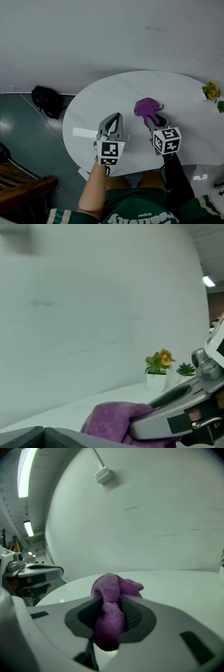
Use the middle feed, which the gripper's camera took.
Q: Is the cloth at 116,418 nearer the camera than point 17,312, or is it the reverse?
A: the cloth at 116,418
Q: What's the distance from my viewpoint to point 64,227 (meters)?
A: about 0.435 meters
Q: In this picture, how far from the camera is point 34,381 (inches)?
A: about 13.5 inches
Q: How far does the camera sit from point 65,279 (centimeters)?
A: about 42.8 centimeters
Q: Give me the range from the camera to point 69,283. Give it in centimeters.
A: about 43.7 centimeters
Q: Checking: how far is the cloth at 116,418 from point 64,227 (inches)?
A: about 22.1 inches
